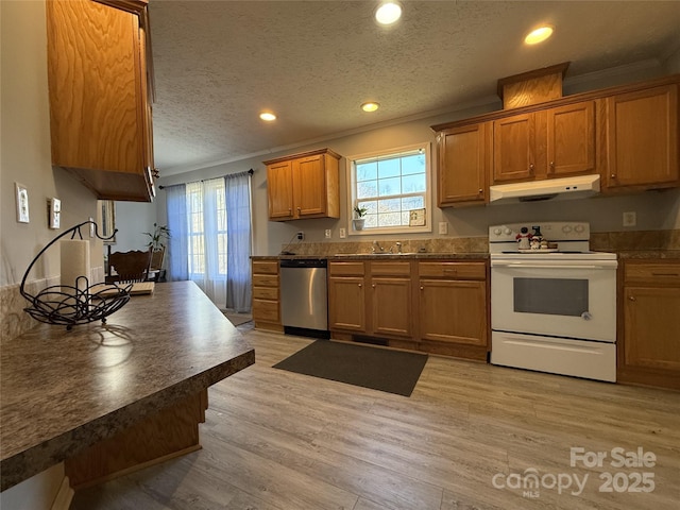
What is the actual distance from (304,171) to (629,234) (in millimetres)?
3120

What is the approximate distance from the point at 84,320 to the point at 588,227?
3314 millimetres

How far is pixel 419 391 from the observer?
1986 mm

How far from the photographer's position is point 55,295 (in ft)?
3.08

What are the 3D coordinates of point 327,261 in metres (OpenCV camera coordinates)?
(-0.13, 0.07, 3.13)

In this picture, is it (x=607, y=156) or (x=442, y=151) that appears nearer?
(x=607, y=156)

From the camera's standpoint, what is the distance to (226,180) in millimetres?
4383

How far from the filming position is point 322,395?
1952 mm

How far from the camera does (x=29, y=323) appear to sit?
2.55ft

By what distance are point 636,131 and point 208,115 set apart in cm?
367

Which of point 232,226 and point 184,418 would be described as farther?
point 232,226

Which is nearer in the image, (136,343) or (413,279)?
(136,343)

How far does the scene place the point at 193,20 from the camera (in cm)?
176

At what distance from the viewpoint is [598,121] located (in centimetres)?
218

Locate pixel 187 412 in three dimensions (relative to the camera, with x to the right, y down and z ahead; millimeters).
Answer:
(-758, 785, 1437)

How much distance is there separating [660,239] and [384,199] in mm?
2363

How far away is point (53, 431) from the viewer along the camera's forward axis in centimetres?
34

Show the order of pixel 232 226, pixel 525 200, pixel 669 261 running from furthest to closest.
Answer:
1. pixel 232 226
2. pixel 525 200
3. pixel 669 261

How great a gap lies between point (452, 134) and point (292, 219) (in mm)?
2033

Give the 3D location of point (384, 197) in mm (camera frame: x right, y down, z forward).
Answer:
(518, -680, 3393)

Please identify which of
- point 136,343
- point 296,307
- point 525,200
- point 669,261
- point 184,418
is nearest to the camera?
point 136,343

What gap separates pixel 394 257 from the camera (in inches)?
109

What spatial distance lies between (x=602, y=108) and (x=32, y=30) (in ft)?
10.6
